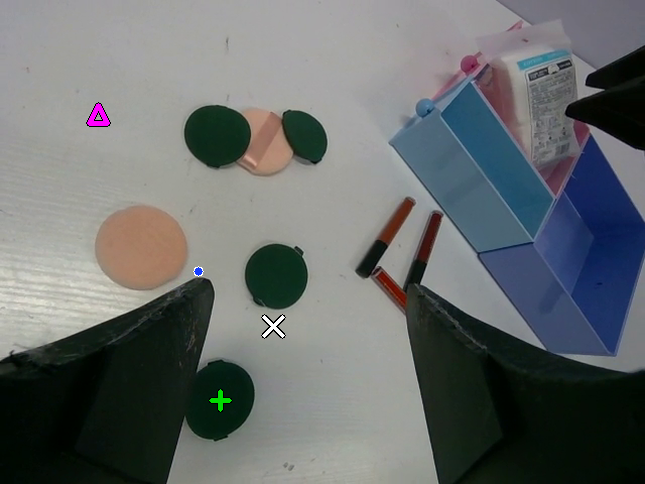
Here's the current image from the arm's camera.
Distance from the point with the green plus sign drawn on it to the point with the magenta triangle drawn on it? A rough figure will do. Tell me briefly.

About 23 centimetres, straight-line.

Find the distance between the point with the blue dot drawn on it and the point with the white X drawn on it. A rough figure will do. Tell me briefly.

Looks like 7 centimetres.

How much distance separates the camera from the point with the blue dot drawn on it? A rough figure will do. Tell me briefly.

Maybe 30 centimetres.

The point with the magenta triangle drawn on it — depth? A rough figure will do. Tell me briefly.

About 28 centimetres.

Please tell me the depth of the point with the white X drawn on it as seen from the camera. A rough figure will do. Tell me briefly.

The camera is 32 centimetres from the point with the white X drawn on it.

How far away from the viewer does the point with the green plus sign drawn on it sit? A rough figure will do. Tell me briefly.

That's 28 centimetres.

